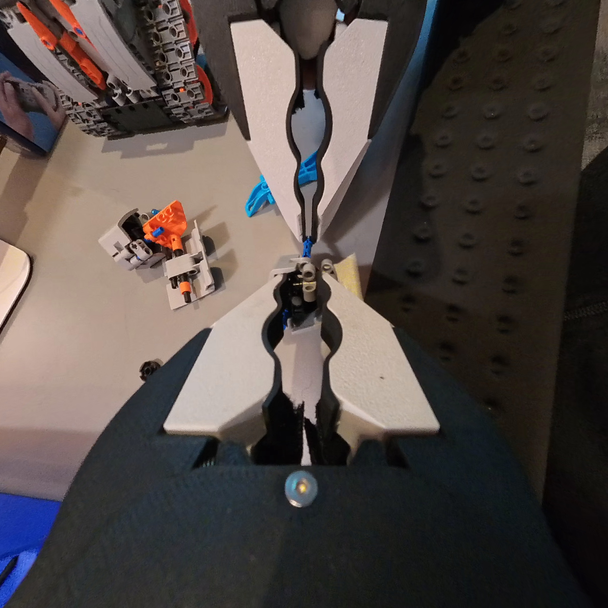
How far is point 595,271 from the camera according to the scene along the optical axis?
147 millimetres

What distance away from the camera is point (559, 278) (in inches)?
5.35

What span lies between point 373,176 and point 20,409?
36.0 cm

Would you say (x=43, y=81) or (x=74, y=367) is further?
(x=43, y=81)

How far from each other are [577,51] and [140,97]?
1.052 ft

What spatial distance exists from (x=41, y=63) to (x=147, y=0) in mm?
97

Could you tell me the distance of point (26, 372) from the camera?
9.64 inches

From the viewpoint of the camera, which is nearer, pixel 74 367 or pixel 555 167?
pixel 555 167

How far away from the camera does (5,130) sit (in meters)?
0.284

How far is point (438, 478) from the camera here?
2.12 inches

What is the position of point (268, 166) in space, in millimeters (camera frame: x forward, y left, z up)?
(137, 18, 71)

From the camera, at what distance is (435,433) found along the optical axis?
62 millimetres

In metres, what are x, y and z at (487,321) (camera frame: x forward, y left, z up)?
(0.139, -0.096, -0.009)

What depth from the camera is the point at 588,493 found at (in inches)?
5.14

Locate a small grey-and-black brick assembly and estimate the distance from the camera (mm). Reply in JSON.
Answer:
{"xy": [301, 294], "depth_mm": 154}

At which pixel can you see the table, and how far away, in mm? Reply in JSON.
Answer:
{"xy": [72, 329], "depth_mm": 243}

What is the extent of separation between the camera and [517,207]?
0.148m

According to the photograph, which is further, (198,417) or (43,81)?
(43,81)

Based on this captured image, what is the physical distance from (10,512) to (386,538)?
0.905 feet
